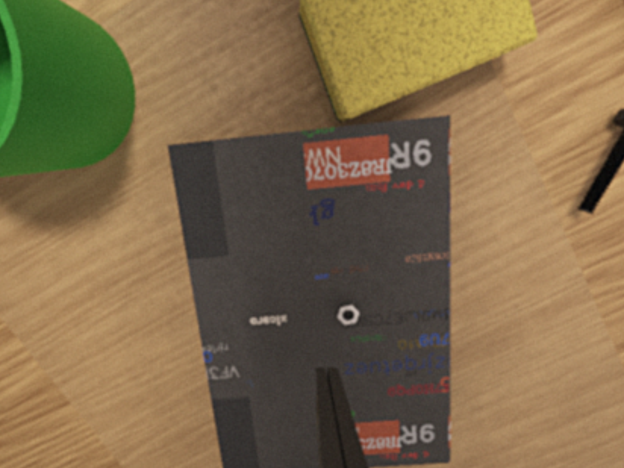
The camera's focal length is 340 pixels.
The camera sees the bolt at (620, 149) at a depth of 189 millimeters.
The picture puts the nut at (349, 317) at a depth of 180 millimeters.
The distance from the camera to the spot at pixel (252, 444) is 200 millimeters.
From the viewpoint of this photo, the spot at pixel (302, 137) is 157 millimeters away.
The camera sees the book at (294, 273) at a depth of 174 millimeters.
